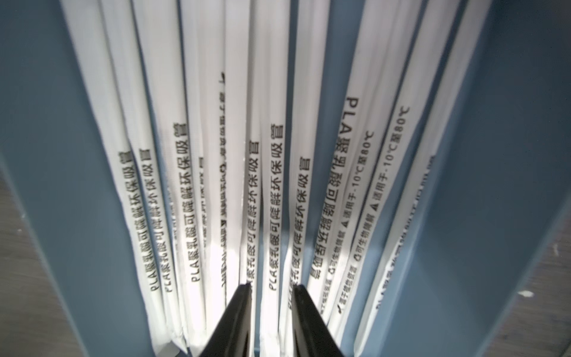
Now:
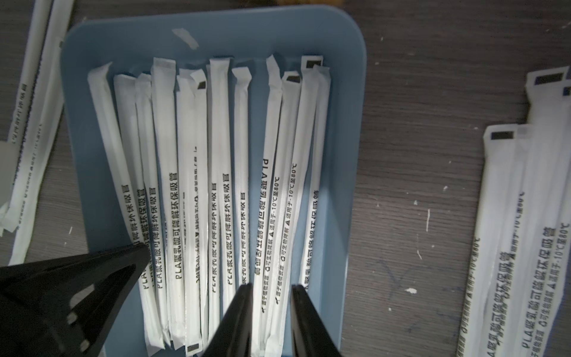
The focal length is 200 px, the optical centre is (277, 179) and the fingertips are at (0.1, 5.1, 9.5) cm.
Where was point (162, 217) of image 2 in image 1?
[165, 196]
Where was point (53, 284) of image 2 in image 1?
out of view
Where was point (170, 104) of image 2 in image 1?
out of view
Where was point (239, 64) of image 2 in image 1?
out of view
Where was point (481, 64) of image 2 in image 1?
out of view
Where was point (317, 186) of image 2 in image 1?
[436, 150]
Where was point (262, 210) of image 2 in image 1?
[335, 187]
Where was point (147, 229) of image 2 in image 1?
[142, 213]
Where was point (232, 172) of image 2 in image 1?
[288, 122]
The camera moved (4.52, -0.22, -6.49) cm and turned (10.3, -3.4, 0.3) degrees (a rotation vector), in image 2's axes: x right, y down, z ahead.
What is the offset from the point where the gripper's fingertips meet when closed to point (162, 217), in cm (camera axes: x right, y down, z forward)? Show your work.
Same point in image 1: (165, 196)
Lens distortion: small, but non-square pixels can throw off triangulation
Depth by eye ~ 17.2 cm
Right of the camera ~ -9.9 cm
Down from the camera ~ 3.1 cm
From the fingertips = (right, down, depth) - fingertips = (-9.9, 3.1, 17.2) - (0.1, 5.1, 9.5) = (-10.0, -2.0, 7.7) cm
Would the fingertips close on that exact spot? no
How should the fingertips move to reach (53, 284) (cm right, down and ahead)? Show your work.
Same point in image 1: out of view, so can't triangulate
Depth by eye ~ 10.7 cm
Right of the camera ~ -12.0 cm
Down from the camera ~ 5.3 cm
From the fingertips = (right, down, depth) - fingertips = (-12.0, 5.3, 10.7) - (0.1, 5.1, 9.5) = (-12.1, 0.2, 1.2) cm
Would the fingertips close on that exact spot? no
